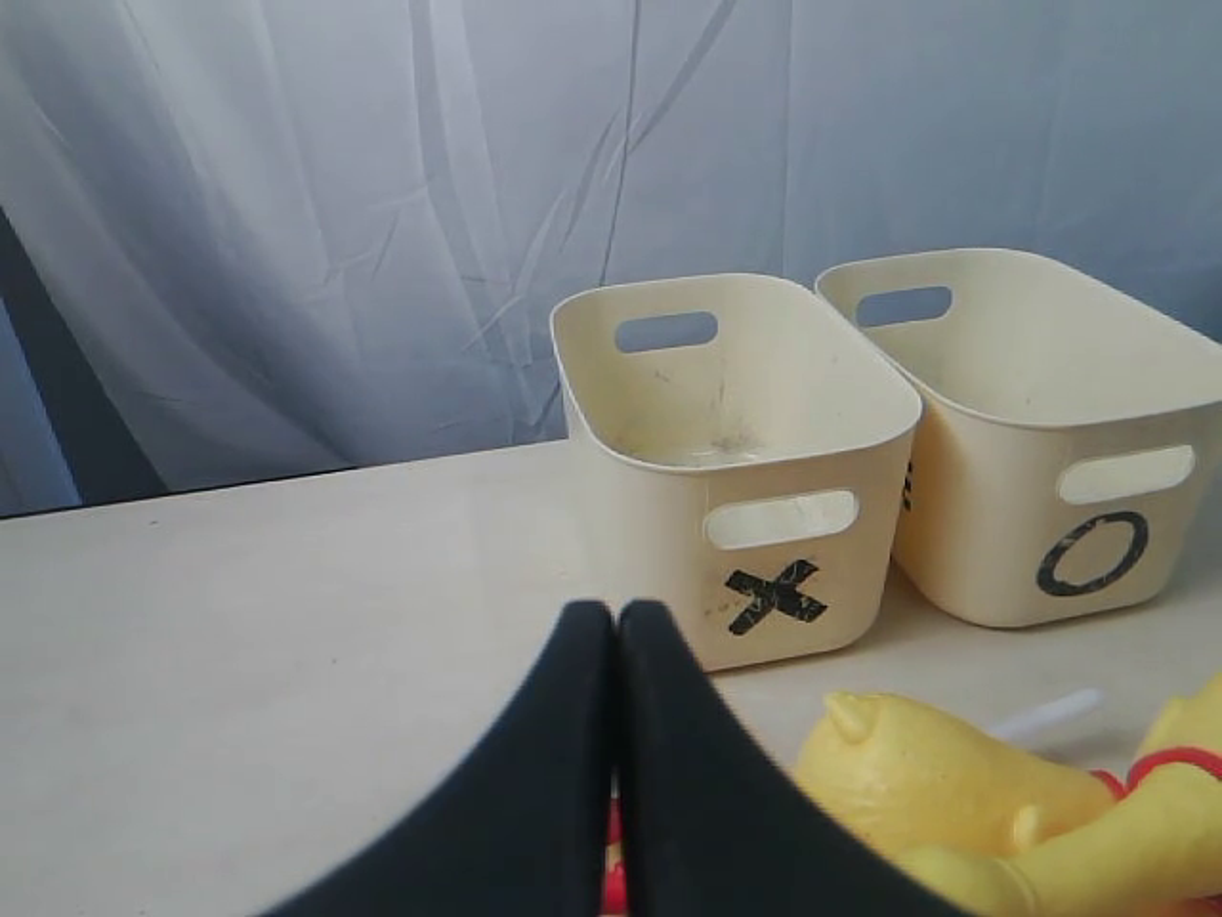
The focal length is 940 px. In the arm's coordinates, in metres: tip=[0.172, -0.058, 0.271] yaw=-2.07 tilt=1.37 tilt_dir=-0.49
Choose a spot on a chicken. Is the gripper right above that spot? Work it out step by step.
Chicken: pixel (936, 774)
Where the gripper would land: below the image
Error right in the image ≈ 0.111 m
Error up in the image ≈ 0.129 m
Image right, in the arm's axes = (cos(yaw), sin(yaw)) = (cos(-2.07), sin(-2.07)) = (-0.479, -0.878)
Image up, in the arm's axes = (-sin(yaw), cos(yaw)) = (0.878, -0.479)
Move = error right × image right + error up × image up = 0.111 × (-0.479, -0.878) + 0.129 × (0.878, -0.479) = (0.060, -0.159) m
New position = tip + move = (0.172, -0.058) + (0.060, -0.159) = (0.232, -0.217) m
Length of the move = √(0.060² + (-0.159)²) = 0.170 m
Lined up (within 0.02 m)? 0.170 ≥ 0.02, so no
